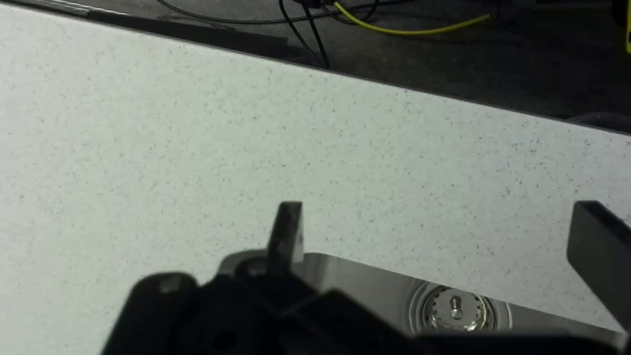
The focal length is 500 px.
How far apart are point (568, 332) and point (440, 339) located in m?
0.376

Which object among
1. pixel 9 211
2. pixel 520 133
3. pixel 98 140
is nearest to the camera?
pixel 520 133

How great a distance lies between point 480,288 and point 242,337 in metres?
0.333

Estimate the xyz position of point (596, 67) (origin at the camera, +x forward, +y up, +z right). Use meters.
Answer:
(1.125, 0.257, 0.657)

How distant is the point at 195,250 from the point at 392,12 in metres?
0.934

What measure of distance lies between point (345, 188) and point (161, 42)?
7.78 inches

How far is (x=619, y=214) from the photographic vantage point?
0.372 metres

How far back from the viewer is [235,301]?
113mm

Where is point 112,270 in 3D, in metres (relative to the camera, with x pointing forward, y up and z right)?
(0.486, -0.088, -0.192)

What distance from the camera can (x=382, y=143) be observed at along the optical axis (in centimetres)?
40.0

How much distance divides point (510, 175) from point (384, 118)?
108mm

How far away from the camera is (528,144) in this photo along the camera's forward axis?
37.5 cm

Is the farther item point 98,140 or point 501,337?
point 98,140

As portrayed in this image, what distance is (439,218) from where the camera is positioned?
15.89 inches

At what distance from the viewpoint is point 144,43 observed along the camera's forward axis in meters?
0.425

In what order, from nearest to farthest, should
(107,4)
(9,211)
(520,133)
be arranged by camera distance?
1. (520,133)
2. (9,211)
3. (107,4)

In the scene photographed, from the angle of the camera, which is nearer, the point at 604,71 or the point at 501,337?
the point at 501,337

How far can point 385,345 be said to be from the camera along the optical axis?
86mm

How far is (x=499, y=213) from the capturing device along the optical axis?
39.2 centimetres

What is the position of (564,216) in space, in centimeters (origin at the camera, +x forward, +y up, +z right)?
(38.2, -3.1, 19.4)

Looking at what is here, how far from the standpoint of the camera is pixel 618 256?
0.129 m

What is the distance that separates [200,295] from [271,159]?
31.4cm
